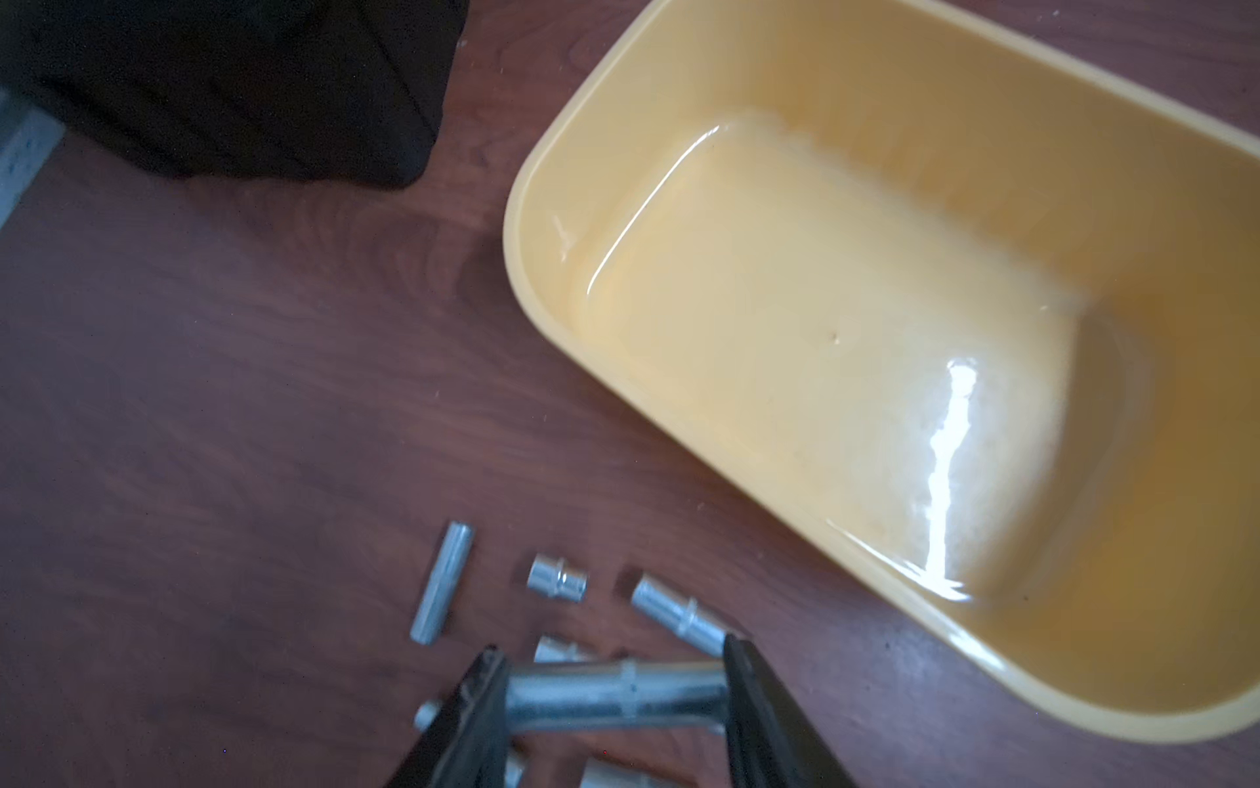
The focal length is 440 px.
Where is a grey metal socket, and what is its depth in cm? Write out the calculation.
Position in the image: (558, 581)
Edge pixels: (530, 572), (586, 584)
Size in pixels = √((586 − 530)² + (584 − 572)²) = 57 px
True size ≈ 2.4 cm
Depth = focal length × true size / size in pixels = 440 × 2.4 / 57 = 18.5 cm
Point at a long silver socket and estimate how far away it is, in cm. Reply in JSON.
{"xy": [457, 543], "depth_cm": 19.3}
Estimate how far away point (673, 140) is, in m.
0.22
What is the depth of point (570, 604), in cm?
18.8
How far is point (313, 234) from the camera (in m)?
0.25
